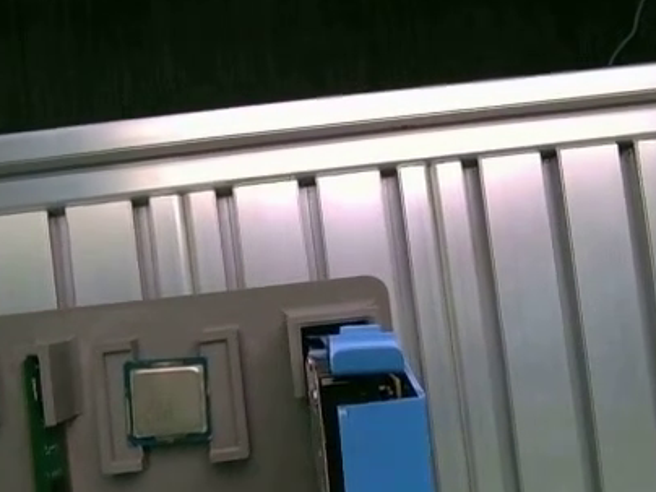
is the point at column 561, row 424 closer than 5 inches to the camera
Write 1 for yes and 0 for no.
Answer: 0
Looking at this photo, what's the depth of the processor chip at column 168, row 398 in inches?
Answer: 11.0 inches
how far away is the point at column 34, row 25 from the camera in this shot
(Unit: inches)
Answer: 44.8 inches
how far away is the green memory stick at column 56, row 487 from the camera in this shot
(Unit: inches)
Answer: 10.8 inches
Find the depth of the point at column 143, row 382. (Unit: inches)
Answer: 11.0 inches
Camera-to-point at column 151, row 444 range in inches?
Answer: 11.0 inches
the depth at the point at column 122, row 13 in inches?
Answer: 44.9 inches
